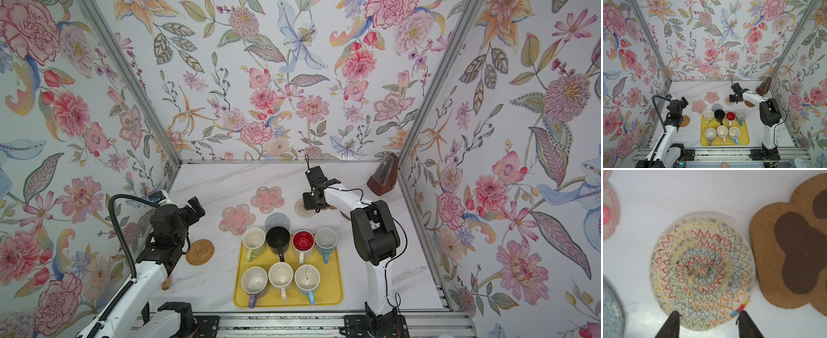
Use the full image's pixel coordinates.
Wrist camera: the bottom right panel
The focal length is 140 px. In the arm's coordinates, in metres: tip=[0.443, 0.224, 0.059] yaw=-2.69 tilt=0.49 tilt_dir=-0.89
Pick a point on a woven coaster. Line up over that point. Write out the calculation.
Woven coaster: pixel (700, 270)
Going straight down, the gripper lands at: (710, 297)
Error right in the picture ≈ -0.010 m
Error up in the picture ≈ 0.024 m
Picture right, in the arm's axes = (cos(yaw), sin(yaw)) = (cos(-2.69), sin(-2.69)) = (-0.900, -0.436)
Picture up, in the arm's axes = (-sin(yaw), cos(yaw)) = (0.436, -0.900)
Move = error right × picture right + error up × picture up = -0.010 × (-0.900, -0.436) + 0.024 × (0.436, -0.900) = (0.019, -0.017) m
New position = tip + move = (0.443, 0.224) + (0.019, -0.017) = (0.462, 0.207) m
Length of the move = √(0.019² + (-0.017)²) = 0.025 m
Already lined up (within 0.02 m)? 0.025 ≥ 0.02, so no
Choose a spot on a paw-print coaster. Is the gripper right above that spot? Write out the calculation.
Paw-print coaster: pixel (825, 242)
Going straight down, the gripper lands at: (710, 297)
Error right in the picture ≈ 0.101 m
Error up in the picture ≈ 0.047 m
Picture right, in the arm's axes = (cos(yaw), sin(yaw)) = (cos(-2.69), sin(-2.69)) = (-0.900, -0.436)
Picture up, in the arm's axes = (-sin(yaw), cos(yaw)) = (0.436, -0.900)
Move = error right × picture right + error up × picture up = 0.101 × (-0.900, -0.436) + 0.047 × (0.436, -0.900) = (-0.070, -0.086) m
New position = tip + move = (0.443, 0.224) + (-0.070, -0.086) = (0.373, 0.138) m
Length of the move = √((-0.070)² + (-0.086)²) = 0.111 m
Lined up (within 0.02 m)? 0.111 ≥ 0.02, so no
